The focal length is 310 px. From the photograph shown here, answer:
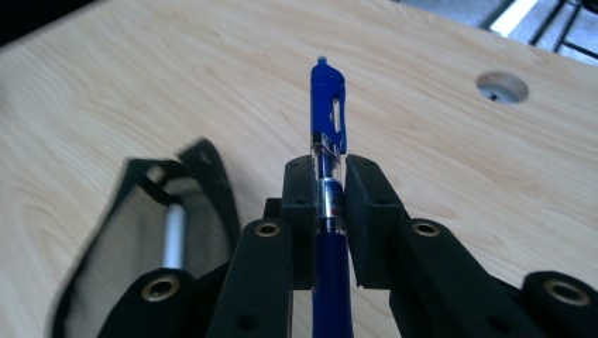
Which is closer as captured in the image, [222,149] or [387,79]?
[222,149]

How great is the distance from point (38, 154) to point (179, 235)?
19.6 centimetres

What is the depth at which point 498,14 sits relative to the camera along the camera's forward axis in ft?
4.41

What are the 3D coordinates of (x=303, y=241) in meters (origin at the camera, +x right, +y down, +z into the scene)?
(0.001, 0.019, 0.079)

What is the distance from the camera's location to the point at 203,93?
34.0 centimetres

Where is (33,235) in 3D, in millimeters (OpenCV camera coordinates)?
(-224, 57, 257)

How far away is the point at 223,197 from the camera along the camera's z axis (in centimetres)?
18.3

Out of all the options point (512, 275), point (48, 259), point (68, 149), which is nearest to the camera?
point (512, 275)

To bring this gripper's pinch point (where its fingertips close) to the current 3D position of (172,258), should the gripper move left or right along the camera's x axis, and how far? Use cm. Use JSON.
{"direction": "left", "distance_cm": 10.2}

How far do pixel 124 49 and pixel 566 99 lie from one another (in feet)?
1.67

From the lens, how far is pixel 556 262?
0.21 metres

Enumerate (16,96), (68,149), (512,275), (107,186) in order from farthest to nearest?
(16,96) > (68,149) > (107,186) > (512,275)

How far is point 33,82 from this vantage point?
375 mm

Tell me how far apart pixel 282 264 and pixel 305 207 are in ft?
0.06

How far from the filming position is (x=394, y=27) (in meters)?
0.38

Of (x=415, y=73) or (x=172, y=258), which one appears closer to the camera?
(x=172, y=258)

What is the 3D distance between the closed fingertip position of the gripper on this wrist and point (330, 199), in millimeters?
11

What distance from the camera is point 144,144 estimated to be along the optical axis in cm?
30.5

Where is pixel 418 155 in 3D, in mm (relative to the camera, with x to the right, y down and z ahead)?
(107, -12, 274)

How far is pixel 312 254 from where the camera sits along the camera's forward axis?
81 millimetres

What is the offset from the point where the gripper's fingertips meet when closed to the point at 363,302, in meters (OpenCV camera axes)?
(0.036, 0.085, 0.097)

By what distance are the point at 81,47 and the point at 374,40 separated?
0.39 m

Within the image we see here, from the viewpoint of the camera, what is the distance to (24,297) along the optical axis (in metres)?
0.23

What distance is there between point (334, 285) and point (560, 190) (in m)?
0.26

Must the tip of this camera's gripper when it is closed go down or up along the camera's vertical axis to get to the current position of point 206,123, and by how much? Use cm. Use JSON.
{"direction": "up", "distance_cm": 5.3}

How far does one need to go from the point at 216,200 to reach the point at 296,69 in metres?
0.22

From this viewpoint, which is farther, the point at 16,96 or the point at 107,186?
the point at 16,96
